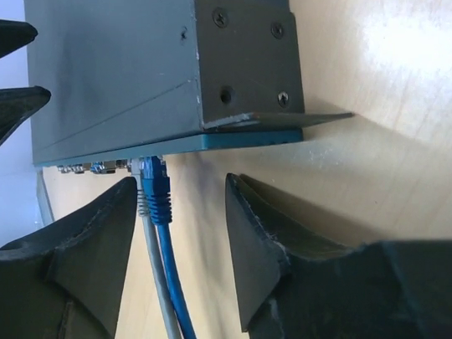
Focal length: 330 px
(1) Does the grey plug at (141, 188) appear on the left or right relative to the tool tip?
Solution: left
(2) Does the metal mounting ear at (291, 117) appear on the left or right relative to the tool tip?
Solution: right
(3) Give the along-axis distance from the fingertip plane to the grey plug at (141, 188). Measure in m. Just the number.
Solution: 0.005
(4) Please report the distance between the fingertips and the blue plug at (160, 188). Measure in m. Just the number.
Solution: 0.012
